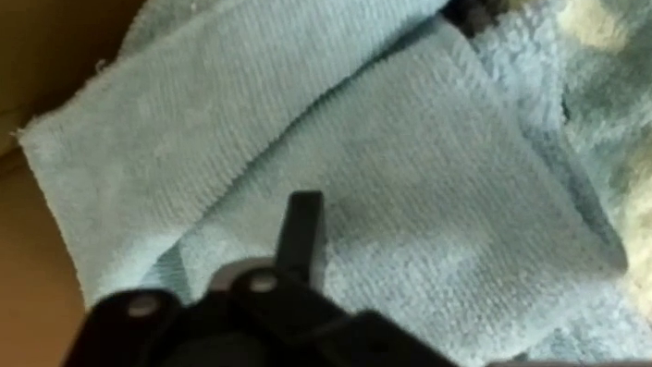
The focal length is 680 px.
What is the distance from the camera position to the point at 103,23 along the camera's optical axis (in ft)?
0.739

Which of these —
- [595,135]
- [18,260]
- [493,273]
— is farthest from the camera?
[18,260]

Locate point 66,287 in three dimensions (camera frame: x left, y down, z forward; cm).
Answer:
(9.1, 3.6, 25.1)

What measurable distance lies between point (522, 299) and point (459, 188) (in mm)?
30

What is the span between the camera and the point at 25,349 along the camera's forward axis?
26.3 centimetres

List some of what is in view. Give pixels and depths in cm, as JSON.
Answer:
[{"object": "blue cloth", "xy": [428, 189], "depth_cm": 15.8}]

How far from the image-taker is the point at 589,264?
14.9cm

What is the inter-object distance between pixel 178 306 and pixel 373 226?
5.9 centimetres

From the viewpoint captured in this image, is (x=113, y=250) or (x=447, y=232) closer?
(x=447, y=232)

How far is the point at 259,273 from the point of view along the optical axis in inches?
4.72

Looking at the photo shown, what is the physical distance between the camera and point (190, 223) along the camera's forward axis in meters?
0.175

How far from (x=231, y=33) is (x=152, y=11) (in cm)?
4.1

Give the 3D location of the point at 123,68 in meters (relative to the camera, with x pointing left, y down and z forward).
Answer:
(0.053, -0.030, 0.182)

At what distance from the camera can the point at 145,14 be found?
7.72 inches

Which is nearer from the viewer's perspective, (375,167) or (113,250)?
(375,167)

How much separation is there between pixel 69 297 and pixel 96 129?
0.291 ft

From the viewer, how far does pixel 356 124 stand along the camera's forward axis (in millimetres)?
161

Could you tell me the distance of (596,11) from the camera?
177 millimetres
